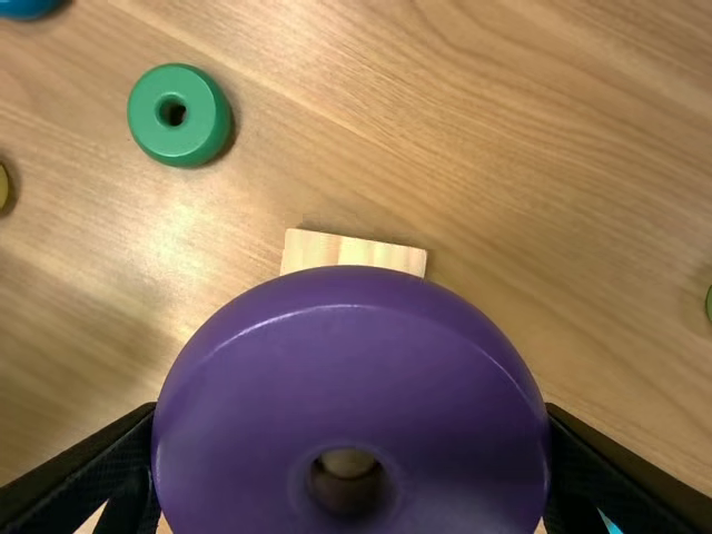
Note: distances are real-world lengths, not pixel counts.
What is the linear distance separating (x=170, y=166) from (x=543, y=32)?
0.240 meters

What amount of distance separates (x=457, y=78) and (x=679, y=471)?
0.970ft

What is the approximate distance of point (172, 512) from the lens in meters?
0.080

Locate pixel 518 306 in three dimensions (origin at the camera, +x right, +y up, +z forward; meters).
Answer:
(0.108, -0.024, 0.274)

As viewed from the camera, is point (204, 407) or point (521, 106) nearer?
point (204, 407)

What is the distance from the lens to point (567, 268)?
27.1 cm

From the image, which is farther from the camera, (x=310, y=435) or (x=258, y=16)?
(x=258, y=16)

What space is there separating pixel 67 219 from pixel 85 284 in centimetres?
4.2

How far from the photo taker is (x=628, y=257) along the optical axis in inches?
10.66

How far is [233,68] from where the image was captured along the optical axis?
25.9 centimetres

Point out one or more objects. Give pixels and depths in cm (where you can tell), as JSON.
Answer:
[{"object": "worktop", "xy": [500, 167], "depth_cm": 26.5}, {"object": "peg", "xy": [347, 460], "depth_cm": 8.4}, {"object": "purple ring", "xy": [256, 377]}]

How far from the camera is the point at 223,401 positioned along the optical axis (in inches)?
2.90

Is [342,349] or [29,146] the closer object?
[342,349]

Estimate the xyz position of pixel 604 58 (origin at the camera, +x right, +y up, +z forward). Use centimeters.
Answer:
(15.5, 12.8, 25.8)

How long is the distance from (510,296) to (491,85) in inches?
5.14

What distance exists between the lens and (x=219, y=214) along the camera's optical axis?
10.54 inches

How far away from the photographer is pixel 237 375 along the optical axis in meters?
0.073

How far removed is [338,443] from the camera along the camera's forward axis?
0.075 m
